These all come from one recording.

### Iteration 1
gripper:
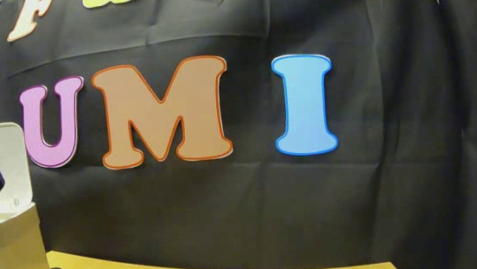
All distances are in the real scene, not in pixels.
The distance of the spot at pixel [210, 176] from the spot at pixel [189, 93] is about 9.8 inches.
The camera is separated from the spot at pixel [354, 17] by 28.7 inches.

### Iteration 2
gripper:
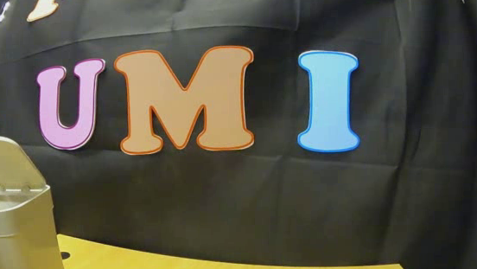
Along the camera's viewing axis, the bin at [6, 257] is 10.6 inches out.
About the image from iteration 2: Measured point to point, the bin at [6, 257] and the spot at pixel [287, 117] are 26.3 inches apart.
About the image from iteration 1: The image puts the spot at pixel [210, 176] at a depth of 27.8 inches.
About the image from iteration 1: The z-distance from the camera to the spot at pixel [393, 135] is 27.0 inches.
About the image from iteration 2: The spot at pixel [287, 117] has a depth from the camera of 27.4 inches.
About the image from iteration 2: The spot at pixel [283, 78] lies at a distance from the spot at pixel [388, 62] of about 11.9 inches.
